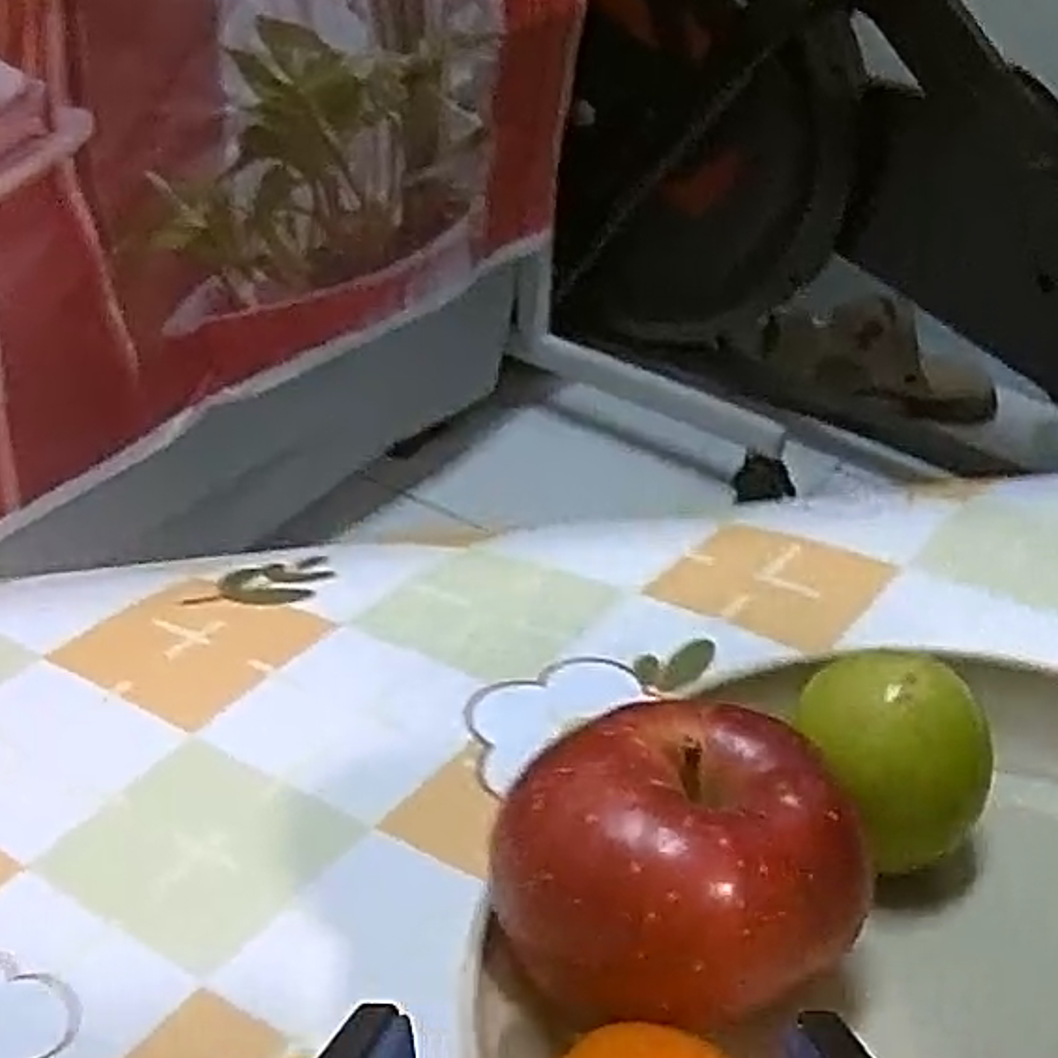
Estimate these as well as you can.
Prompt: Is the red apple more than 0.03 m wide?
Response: yep

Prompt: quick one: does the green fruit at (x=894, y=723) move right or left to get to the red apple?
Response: left

